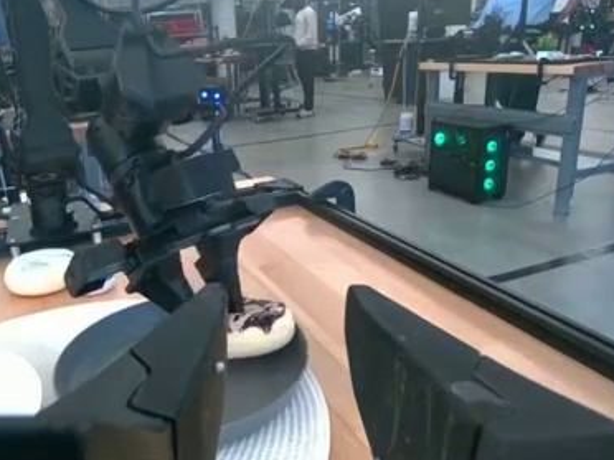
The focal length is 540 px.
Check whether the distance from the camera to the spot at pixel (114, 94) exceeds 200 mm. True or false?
True
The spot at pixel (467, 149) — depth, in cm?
336.4 cm
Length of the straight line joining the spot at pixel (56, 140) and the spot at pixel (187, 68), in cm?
33.1 cm
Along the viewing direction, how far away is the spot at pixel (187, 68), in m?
0.382 m
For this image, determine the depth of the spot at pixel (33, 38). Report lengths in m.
0.570 m
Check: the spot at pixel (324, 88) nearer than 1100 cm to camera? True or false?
True
